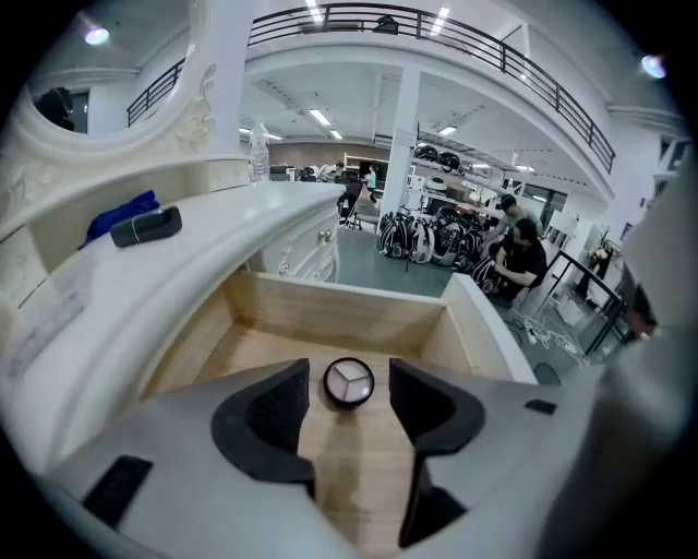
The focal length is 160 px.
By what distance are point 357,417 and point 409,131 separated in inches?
102.50

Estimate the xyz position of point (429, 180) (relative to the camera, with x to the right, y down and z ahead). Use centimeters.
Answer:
(122.9, -147.6, 209.4)

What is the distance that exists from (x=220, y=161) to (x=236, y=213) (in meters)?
0.36

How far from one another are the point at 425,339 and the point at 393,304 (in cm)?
6.6

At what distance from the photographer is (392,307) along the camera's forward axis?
0.16 meters

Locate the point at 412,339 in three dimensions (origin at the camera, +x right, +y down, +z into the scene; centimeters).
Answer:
(7.7, 7.0, 17.8)

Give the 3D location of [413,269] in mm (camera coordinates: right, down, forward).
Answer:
(736, -113, 1729)

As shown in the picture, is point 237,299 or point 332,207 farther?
point 332,207

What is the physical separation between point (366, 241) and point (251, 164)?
6.445ft

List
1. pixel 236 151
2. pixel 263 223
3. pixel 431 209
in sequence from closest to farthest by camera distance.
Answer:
pixel 263 223 → pixel 236 151 → pixel 431 209

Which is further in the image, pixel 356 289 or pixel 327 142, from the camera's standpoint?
pixel 327 142

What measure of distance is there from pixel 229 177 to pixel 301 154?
498.6 cm

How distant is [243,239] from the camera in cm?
11.5

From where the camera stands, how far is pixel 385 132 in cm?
341.8

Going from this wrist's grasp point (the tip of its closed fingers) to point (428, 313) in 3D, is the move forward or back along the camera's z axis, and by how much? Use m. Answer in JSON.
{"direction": "forward", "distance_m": 0.050}

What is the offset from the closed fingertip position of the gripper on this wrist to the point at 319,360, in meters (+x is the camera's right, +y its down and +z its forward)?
(-0.040, 0.039, 0.065)

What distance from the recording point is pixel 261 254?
0.18 meters

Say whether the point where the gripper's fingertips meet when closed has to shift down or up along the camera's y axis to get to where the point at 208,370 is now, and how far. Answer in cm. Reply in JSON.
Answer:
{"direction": "down", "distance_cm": 4.9}

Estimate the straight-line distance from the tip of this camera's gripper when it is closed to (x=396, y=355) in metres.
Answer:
0.10

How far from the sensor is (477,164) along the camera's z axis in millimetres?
1974

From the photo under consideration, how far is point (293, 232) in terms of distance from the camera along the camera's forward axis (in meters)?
0.24

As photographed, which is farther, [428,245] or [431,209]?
[431,209]

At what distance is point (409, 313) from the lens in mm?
163

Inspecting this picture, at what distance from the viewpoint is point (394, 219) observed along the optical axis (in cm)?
174.6

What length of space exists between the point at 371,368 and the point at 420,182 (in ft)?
9.17

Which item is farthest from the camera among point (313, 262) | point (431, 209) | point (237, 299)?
point (431, 209)

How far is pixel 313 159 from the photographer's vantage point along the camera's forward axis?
4.03 metres
